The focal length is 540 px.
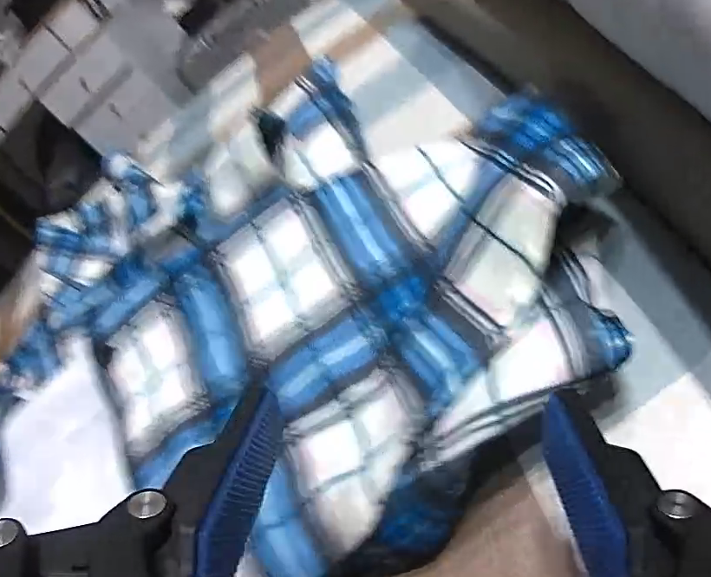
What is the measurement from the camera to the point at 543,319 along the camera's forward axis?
0.527 feet

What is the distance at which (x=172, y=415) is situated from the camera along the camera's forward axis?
8.64 inches

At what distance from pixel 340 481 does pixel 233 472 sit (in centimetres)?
8.7

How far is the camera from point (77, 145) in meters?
1.679

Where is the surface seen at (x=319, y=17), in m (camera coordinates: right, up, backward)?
(-0.043, 0.281, -0.505)

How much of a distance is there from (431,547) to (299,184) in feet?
0.582

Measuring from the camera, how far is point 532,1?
21.5cm

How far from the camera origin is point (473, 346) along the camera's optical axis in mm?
167

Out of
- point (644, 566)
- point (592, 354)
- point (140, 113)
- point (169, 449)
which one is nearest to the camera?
point (644, 566)

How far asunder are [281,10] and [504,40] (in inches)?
46.92

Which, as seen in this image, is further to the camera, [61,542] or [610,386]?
[610,386]

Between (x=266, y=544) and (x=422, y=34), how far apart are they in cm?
34.1

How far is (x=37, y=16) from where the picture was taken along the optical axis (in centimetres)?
127.5

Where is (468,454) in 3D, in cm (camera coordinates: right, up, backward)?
(3.3, -5.0, -15.1)

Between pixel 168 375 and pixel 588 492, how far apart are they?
0.641ft

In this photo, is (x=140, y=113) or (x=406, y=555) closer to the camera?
(x=406, y=555)

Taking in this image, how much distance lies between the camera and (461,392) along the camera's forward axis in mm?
159

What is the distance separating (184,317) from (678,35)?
0.771 ft

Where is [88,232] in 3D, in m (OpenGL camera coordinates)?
(-0.237, 0.046, -0.427)

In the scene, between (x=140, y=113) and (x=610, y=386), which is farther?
(x=140, y=113)

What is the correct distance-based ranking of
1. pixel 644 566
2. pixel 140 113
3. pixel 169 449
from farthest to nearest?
1. pixel 140 113
2. pixel 169 449
3. pixel 644 566

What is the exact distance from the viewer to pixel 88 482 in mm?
233

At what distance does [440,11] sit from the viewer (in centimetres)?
29.4
